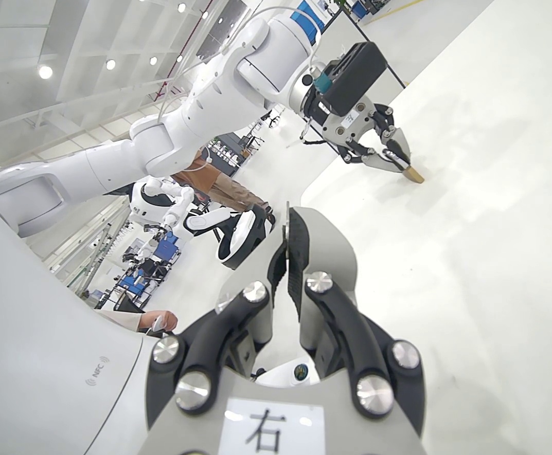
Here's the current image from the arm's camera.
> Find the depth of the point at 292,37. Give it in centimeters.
It's about 32.1 centimeters away.
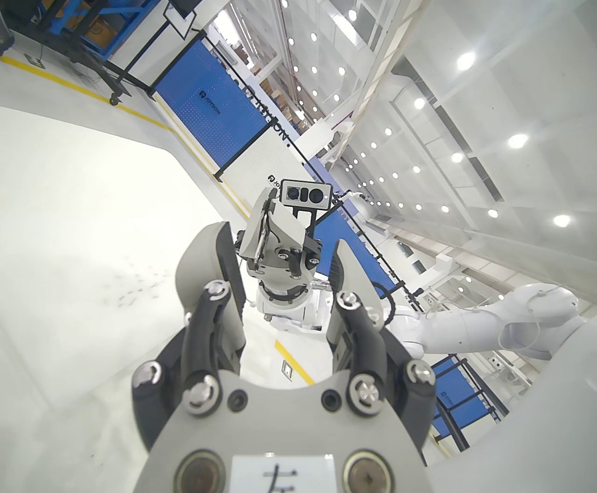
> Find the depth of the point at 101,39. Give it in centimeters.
It's about 204.9 centimeters away.
